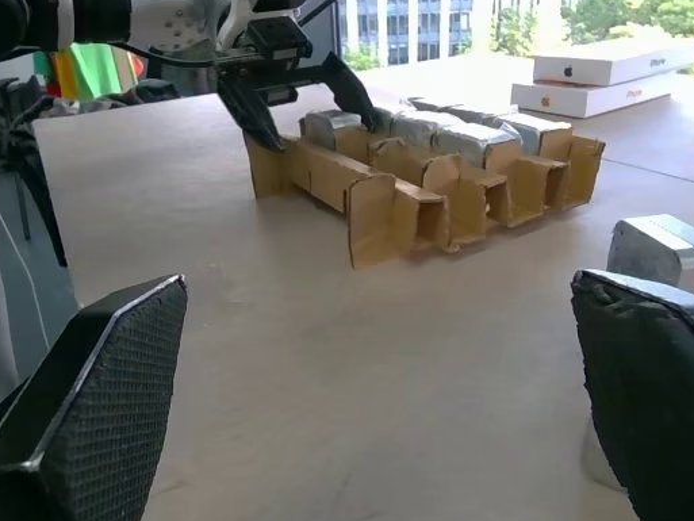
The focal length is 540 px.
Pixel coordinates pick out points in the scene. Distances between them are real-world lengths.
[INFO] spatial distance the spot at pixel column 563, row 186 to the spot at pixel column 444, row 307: 12.6 centimetres
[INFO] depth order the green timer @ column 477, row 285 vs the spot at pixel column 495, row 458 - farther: Not in this picture
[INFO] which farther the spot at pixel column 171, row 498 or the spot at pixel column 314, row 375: The spot at pixel column 314, row 375
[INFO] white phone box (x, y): column 597, row 77
